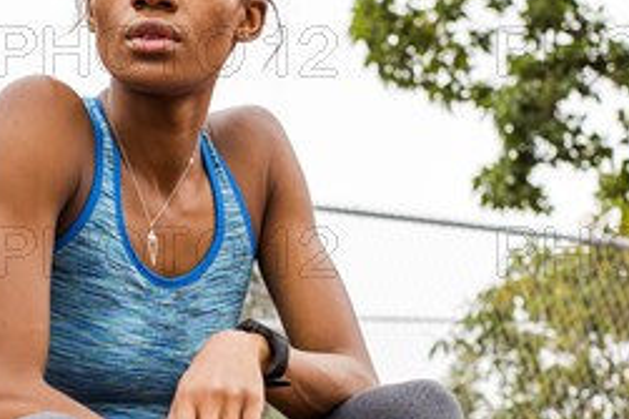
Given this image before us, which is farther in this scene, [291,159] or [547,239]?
[547,239]

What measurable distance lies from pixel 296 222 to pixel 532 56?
25.3 feet

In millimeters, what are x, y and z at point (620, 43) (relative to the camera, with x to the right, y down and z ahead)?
(1594, -860, 9813)

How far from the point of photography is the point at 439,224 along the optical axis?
487cm

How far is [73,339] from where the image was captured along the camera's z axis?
1.92 m

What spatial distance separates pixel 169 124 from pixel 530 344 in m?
3.32

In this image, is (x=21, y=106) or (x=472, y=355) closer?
(x=21, y=106)

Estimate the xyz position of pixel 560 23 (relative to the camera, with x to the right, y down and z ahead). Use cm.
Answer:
(129, -97, 987)

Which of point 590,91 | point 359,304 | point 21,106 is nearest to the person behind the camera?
point 21,106

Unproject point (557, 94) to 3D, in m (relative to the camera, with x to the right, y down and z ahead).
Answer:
(1.25, -0.59, 9.63)

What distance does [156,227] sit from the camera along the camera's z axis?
6.53 ft

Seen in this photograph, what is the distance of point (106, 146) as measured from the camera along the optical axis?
1.98 m

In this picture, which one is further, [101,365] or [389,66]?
[389,66]

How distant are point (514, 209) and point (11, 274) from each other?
787cm

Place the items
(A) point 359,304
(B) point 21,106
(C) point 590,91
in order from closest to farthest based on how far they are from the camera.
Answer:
(B) point 21,106 → (A) point 359,304 → (C) point 590,91

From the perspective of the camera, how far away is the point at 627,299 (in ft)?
17.3

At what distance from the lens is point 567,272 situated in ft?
17.3

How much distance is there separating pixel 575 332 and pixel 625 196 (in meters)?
4.33

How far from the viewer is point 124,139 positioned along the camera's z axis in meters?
2.01

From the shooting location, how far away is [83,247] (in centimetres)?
193

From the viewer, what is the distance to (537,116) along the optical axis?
31.5 feet

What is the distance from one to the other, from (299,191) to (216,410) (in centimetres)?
57

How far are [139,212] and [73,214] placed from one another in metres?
0.08
